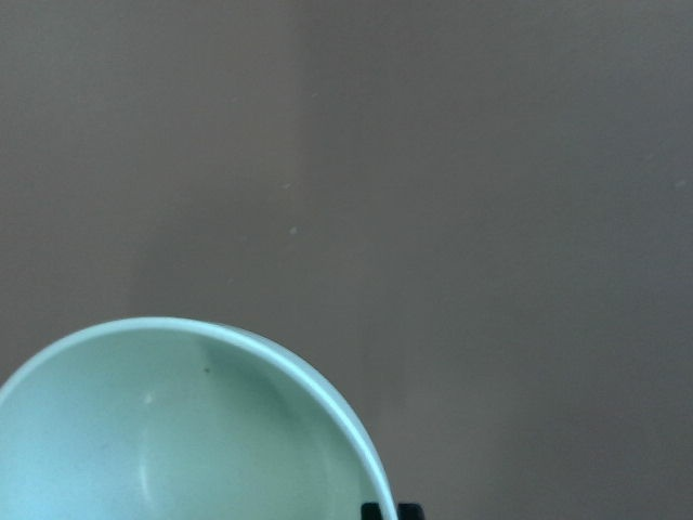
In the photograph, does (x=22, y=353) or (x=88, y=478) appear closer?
(x=88, y=478)

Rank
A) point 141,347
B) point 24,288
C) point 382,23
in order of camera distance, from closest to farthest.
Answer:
point 141,347, point 382,23, point 24,288

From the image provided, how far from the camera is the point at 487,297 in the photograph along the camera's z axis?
0.207 meters

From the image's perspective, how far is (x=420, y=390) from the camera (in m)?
0.216

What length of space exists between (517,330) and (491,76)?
0.105m

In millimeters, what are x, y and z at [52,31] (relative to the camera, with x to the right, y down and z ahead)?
(-168, -129, 284)

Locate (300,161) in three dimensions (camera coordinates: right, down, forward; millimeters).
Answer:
(-22, -45, 235)

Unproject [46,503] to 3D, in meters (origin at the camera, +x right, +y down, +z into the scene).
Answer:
(-0.105, 0.086, 0.174)

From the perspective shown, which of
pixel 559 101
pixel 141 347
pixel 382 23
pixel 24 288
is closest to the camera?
pixel 141 347

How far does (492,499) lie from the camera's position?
20.6 centimetres

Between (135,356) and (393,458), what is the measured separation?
0.117m

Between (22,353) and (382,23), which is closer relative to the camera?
(382,23)

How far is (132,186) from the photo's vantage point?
0.874 feet

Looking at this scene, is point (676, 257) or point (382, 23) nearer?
point (676, 257)

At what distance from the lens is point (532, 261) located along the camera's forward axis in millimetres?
202

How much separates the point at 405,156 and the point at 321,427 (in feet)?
0.385

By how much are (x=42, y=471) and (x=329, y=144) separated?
0.170 m

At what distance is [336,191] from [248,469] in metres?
0.121

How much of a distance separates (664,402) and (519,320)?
59 mm

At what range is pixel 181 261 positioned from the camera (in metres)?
0.257

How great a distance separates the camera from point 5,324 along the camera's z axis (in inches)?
11.78

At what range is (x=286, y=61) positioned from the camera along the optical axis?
0.237 meters

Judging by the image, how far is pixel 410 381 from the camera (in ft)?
0.714
